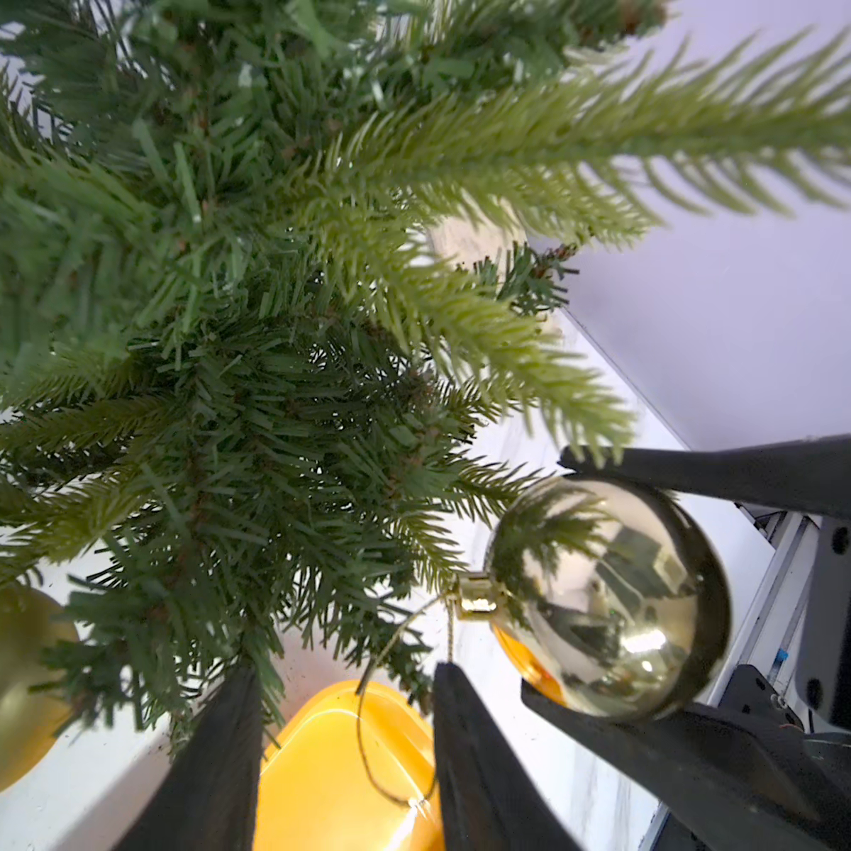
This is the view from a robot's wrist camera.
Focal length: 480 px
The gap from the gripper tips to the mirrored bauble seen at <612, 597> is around 61 mm.
